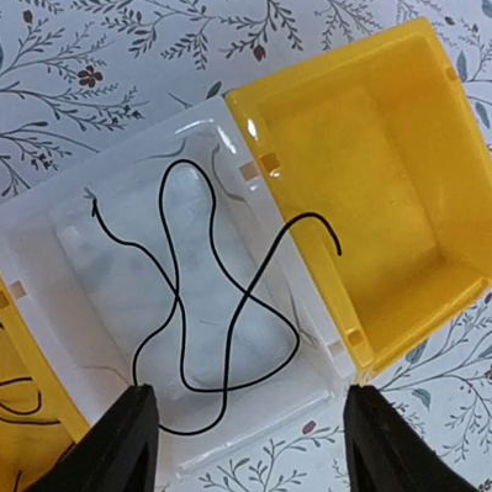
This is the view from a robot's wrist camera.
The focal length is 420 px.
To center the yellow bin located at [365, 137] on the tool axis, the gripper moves 7.5 cm right and 0.5 cm up.
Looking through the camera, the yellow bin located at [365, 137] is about 26.7 cm away.
